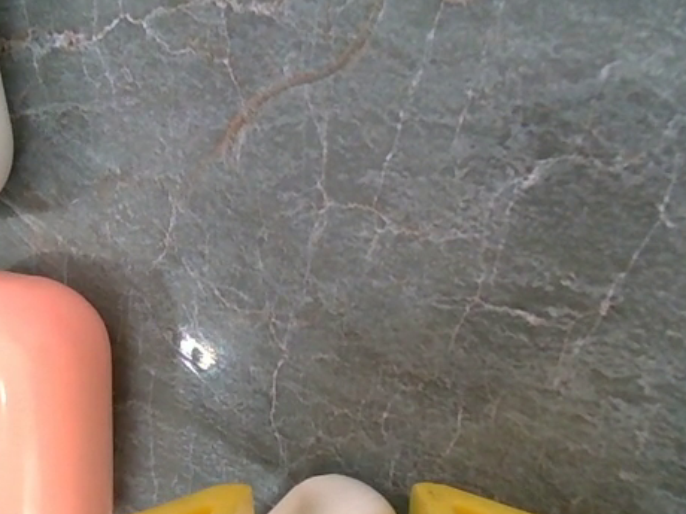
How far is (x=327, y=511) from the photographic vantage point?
0.087 meters

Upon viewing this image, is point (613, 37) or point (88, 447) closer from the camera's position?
point (613, 37)

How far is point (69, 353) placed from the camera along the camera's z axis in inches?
3.72

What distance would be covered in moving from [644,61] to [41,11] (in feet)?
0.322

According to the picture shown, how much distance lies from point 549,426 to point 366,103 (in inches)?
2.13

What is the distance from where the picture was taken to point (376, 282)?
9.0cm

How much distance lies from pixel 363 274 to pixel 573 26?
0.044 m

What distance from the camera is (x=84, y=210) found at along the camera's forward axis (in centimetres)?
10.7

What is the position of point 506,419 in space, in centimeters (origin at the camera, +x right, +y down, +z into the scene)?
(2.4, 2.4, 8.6)

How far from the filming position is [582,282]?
8.0 cm

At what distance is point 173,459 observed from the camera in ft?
0.354

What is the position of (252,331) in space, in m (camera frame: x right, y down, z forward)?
(-0.015, 0.013, 0.098)

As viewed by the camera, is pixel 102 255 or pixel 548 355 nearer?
pixel 548 355

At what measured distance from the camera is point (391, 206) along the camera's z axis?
8.7cm

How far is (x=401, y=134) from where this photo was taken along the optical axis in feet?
0.281

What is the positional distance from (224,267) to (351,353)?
0.026 m

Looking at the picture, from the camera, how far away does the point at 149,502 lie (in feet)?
0.365

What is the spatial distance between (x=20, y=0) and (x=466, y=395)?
104mm

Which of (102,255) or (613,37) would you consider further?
(102,255)

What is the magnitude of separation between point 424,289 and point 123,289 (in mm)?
56

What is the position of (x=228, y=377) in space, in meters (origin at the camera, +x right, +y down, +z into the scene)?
(-0.020, 0.021, 0.101)
